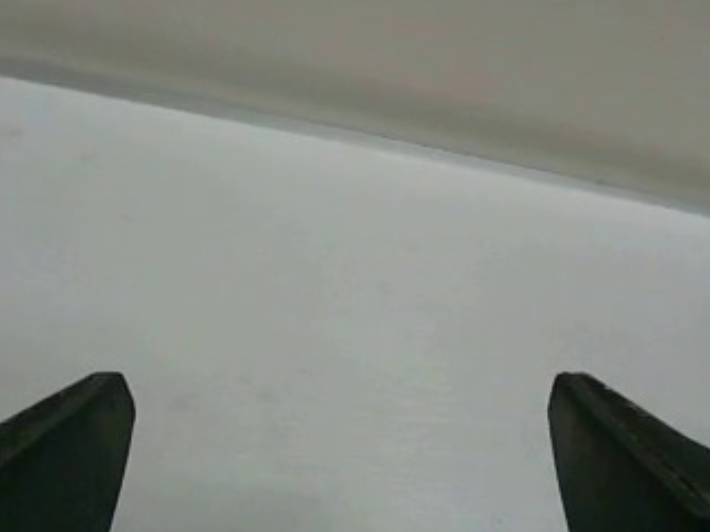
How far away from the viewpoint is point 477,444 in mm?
467

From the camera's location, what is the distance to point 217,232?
0.508 meters

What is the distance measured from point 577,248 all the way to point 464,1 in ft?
0.582

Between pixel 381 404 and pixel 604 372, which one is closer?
pixel 381 404

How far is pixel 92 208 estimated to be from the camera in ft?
1.623

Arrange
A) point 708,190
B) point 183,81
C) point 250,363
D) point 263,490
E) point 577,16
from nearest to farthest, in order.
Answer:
1. point 263,490
2. point 250,363
3. point 577,16
4. point 183,81
5. point 708,190

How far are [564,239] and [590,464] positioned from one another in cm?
47.4

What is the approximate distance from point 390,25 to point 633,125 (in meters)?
0.191

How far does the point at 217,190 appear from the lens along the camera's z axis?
52.8cm

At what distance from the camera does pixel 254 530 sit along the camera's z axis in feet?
1.330

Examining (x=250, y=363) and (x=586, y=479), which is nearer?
(x=586, y=479)

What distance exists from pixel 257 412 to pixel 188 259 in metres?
0.102

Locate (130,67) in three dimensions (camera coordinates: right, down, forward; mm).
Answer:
(-147, -130, 575)

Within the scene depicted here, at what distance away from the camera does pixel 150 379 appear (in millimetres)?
439

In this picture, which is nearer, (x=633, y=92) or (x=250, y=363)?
(x=250, y=363)

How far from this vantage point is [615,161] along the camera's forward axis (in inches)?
25.07

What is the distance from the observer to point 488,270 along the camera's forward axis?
0.548 metres

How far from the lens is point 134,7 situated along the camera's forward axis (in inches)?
21.43

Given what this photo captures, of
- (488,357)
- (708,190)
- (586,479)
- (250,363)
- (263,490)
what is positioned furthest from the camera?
(708,190)

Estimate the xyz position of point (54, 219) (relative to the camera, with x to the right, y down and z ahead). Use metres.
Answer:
(-0.166, -0.026, 0.483)

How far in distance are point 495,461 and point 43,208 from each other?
0.286m

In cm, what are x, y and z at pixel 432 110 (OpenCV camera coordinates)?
(5.4, -10.7, 60.3)

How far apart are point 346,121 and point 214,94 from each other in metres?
0.090
